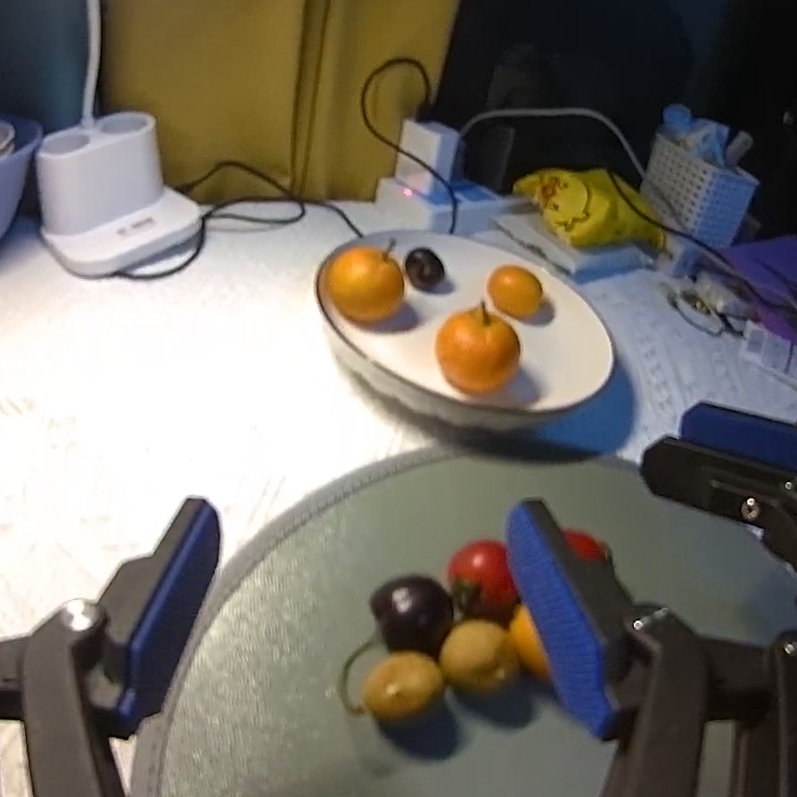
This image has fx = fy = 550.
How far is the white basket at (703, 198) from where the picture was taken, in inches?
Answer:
Around 17.6 inches.
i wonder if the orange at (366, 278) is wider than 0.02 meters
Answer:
yep
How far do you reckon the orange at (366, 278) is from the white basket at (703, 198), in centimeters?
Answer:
Roughly 39.4 centimeters in a straight line.
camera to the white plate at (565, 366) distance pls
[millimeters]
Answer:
Depth: 311 millimeters.
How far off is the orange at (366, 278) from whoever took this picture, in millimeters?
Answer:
Around 291 millimeters.
